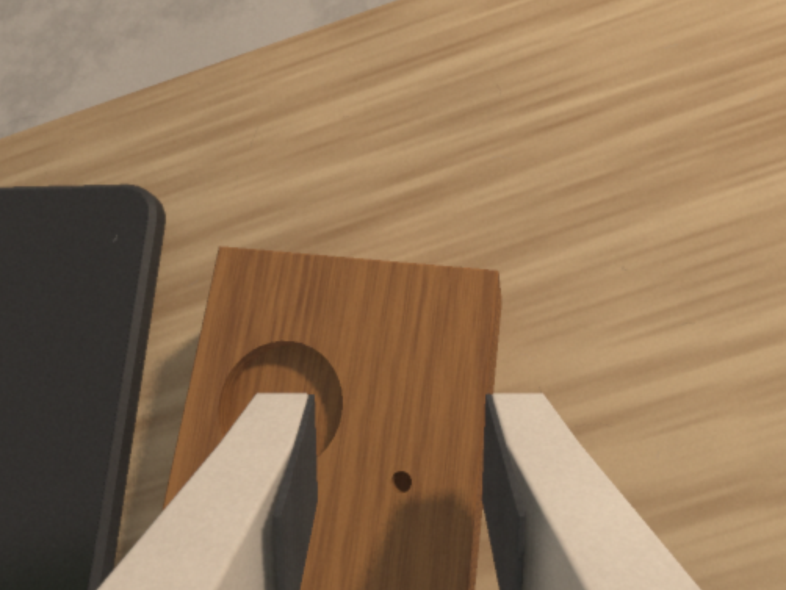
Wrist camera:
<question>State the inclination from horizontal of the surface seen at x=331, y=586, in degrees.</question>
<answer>0°.</answer>
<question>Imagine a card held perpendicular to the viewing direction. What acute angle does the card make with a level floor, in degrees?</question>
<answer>16°.</answer>
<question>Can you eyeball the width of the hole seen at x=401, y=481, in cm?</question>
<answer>0.4 cm.</answer>
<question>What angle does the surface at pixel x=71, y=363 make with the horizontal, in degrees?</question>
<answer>0°.</answer>
